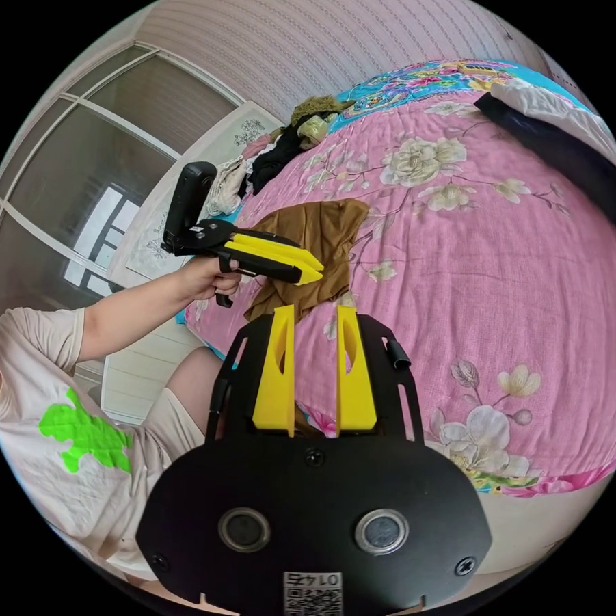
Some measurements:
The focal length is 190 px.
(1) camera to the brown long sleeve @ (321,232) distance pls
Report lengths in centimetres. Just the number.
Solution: 37.0
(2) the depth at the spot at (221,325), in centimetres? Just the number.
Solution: 54.5
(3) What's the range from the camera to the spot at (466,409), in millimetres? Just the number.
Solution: 135
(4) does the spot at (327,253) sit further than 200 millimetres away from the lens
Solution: Yes
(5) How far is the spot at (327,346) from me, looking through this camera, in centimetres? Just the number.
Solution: 27.6
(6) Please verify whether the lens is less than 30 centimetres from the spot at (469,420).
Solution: Yes
